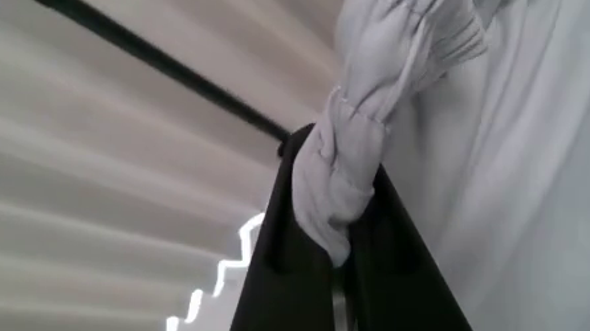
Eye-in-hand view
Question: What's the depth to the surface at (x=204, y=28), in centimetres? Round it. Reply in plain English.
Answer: In this image, the depth of the surface at (x=204, y=28) is roughly 110 cm.

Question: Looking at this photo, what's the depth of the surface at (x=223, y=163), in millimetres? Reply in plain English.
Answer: Along the camera's viewing axis, the surface at (x=223, y=163) is 1366 mm out.

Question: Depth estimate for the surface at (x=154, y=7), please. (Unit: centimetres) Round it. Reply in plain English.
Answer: Relative to the camera, the surface at (x=154, y=7) sits at a depth of 101 cm.

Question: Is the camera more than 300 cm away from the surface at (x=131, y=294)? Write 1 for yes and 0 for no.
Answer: 0

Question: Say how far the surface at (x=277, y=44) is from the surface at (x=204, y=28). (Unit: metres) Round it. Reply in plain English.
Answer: A string stretched from the surface at (x=277, y=44) to the surface at (x=204, y=28) would measure 0.23 m.

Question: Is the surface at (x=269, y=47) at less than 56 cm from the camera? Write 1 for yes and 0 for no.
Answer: 0

